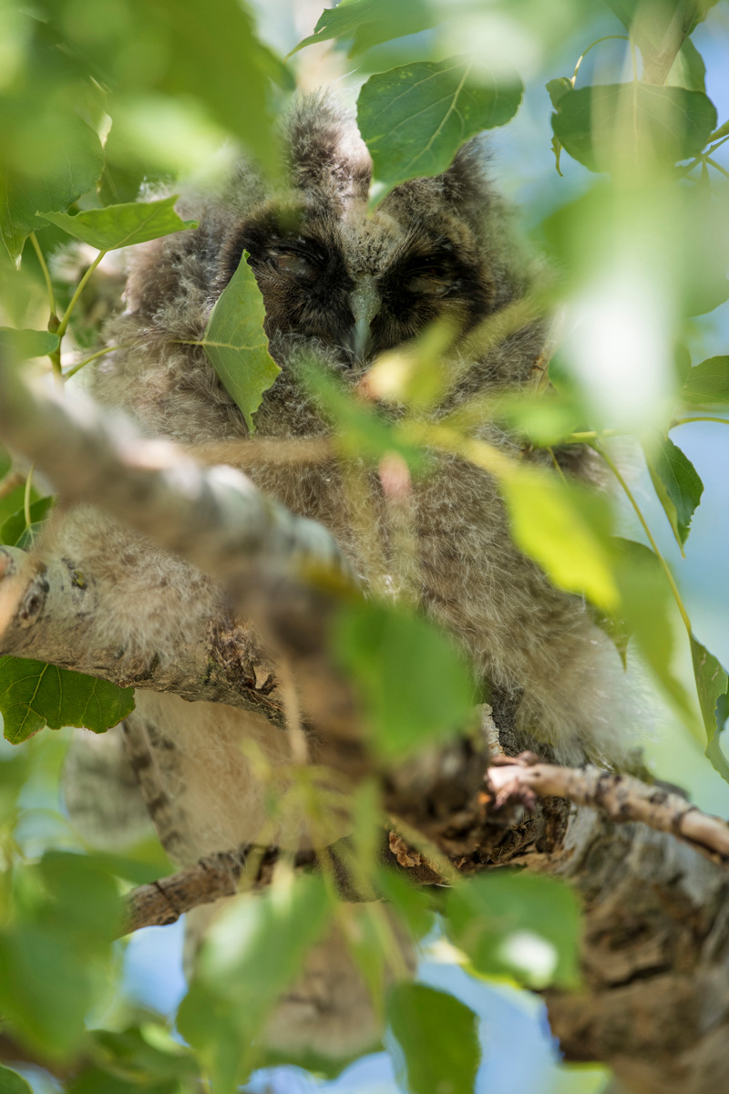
> Could you tell me how far apart the owl at [449, 514] and the leaf stem at [647, 532] really are?
7.6 centimeters
> I'm about to grab the twig at [266, 861]. How wide is it?
1.0 centimeters
> Grasp planning: width of the owl at [449, 514]?
14.7 centimeters
> How long is the owl at [449, 514] physically?
26.2 centimeters
> Find the distance between the owl at [449, 514] and the camera.
33.8 centimeters
